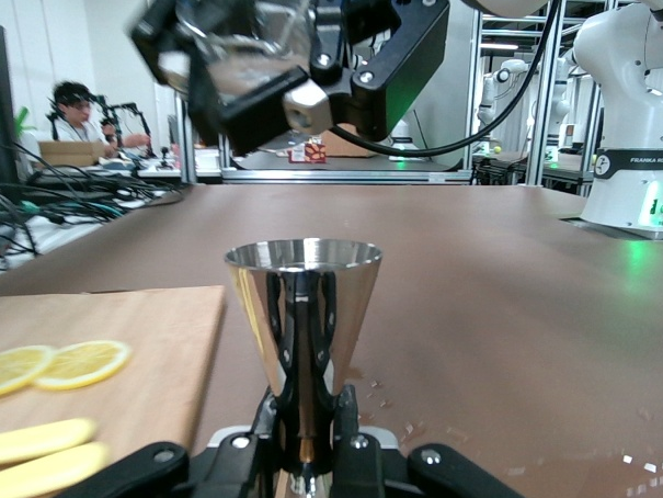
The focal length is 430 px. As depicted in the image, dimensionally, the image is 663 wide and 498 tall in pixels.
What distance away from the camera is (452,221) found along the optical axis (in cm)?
87.6

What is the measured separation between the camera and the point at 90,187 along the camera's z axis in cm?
106.0

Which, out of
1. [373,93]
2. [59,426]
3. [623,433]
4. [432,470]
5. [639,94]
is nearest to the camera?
[432,470]

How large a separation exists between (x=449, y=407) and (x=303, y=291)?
0.21 meters

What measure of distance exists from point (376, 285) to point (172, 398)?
0.943 feet

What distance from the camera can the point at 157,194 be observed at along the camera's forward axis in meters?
1.21

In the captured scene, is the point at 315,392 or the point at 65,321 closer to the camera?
the point at 315,392

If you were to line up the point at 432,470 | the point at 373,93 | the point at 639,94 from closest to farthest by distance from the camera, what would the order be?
the point at 432,470, the point at 373,93, the point at 639,94

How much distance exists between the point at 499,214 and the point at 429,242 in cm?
34.3

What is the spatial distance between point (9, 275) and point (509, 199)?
1.13 metres

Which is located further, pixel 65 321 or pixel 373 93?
pixel 65 321

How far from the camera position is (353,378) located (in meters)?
0.31

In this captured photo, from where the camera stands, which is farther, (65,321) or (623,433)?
(65,321)

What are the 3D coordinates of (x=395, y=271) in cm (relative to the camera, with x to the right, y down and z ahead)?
(8.2, 2.9, 54.7)

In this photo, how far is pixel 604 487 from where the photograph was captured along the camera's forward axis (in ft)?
0.70

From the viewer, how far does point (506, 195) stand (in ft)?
4.14

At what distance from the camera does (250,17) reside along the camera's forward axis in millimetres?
209

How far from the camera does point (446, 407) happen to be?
0.901 feet

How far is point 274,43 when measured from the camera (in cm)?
20.6

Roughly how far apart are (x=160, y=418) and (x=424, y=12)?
0.829ft

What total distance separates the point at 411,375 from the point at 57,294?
0.35 meters

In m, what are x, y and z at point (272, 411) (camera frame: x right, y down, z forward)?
(-0.019, 0.053, 0.139)

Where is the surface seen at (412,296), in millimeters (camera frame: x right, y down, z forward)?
(88, 52, 462)
